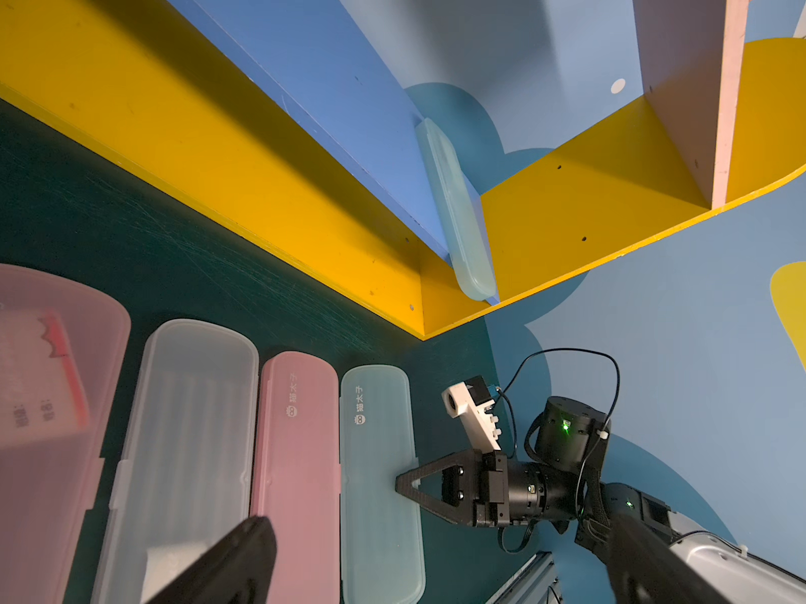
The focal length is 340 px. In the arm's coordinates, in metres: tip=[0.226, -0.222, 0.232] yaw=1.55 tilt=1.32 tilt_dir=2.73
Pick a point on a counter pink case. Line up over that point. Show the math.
Counter pink case: at (295, 496)
Going straight down, the gripper lands at: (134, 560)
Error right in the image ≈ 0.092 m
Error up in the image ≈ 0.048 m
Image right, in the arm's axes = (cos(yaw), sin(yaw)) = (cos(1.55), sin(1.55)) = (0.021, 1.000)
Image up, in the arm's axes = (-sin(yaw), cos(yaw)) = (-1.000, 0.021)
Move = error right × image right + error up × image up = 0.092 × (0.021, 1.000) + 0.048 × (-1.000, 0.021) = (-0.046, 0.093) m
Goal = tip + move = (0.226, -0.222) + (-0.046, 0.093) = (0.180, -0.129) m
Distance to move = √((-0.046)² + 0.093²) = 0.104 m
Lined up before the move (within 0.02 m)? 0.104 ≥ 0.02, so no
